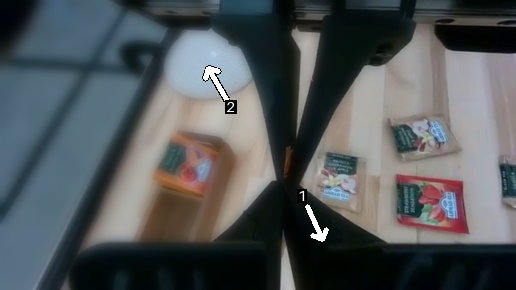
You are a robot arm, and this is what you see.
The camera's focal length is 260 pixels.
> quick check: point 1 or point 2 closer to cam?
Point 1.
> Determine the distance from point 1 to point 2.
465 mm.
